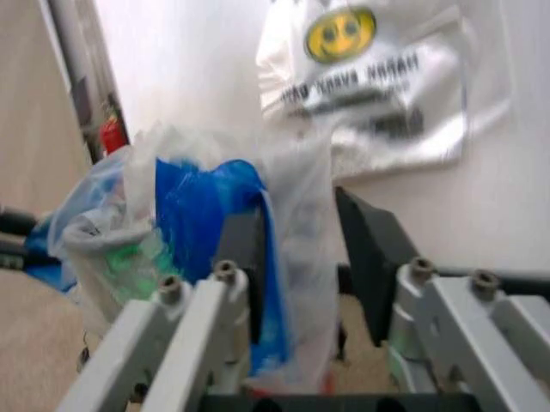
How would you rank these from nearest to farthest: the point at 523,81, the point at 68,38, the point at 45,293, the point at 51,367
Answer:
1. the point at 523,81
2. the point at 51,367
3. the point at 45,293
4. the point at 68,38

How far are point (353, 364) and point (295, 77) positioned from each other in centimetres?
35.9

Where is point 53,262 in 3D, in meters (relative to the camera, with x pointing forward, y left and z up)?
(0.318, 0.251, -0.047)

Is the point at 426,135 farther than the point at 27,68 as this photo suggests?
No

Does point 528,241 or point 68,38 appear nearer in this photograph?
point 528,241

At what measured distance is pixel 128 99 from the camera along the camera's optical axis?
888mm

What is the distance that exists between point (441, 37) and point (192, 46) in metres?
0.531

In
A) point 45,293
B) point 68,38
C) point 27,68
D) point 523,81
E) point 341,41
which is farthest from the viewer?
point 68,38

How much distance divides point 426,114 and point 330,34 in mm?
176

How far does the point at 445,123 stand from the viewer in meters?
0.404

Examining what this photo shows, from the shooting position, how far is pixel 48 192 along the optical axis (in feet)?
5.855

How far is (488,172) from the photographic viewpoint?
1.289 ft

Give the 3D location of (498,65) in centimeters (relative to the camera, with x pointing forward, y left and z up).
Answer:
(35.9, -29.3, 13.9)

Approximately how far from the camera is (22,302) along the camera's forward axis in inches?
43.38

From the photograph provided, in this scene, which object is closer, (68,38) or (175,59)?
(175,59)

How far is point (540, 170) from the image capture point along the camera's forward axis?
361 millimetres

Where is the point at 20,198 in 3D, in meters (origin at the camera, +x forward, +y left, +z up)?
(1.683, 1.533, 0.042)

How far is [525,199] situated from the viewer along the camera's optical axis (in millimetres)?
377

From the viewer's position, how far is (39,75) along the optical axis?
1731 mm

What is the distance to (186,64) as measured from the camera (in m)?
0.698

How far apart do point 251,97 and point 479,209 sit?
0.441 metres

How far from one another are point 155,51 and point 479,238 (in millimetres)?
801

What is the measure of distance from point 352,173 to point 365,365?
225 mm
